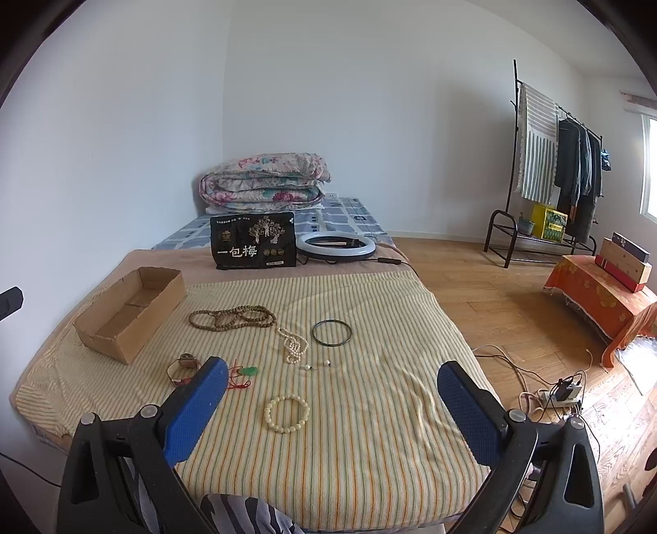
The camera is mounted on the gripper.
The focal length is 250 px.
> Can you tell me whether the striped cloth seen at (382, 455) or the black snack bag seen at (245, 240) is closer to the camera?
the striped cloth
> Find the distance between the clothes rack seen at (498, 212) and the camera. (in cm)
158.9 centimetres
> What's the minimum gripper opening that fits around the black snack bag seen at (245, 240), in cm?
14.9 centimetres
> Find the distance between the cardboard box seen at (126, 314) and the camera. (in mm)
439 millimetres
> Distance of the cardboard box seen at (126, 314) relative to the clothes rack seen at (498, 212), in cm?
220.5 centimetres
